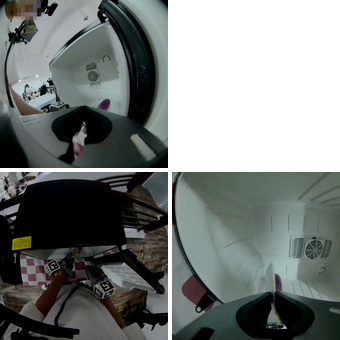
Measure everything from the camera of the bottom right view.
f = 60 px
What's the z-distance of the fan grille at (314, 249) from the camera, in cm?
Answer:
About 19.2 centimetres from the camera.
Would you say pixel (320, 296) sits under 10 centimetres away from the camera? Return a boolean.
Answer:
false
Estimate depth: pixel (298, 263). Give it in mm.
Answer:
Its depth is about 248 millimetres.
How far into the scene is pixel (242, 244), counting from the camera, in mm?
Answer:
Maybe 182 millimetres.
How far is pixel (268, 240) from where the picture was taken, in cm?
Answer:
The camera is 24.4 centimetres from pixel (268, 240).
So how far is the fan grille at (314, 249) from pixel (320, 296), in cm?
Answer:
About 22.4 centimetres.
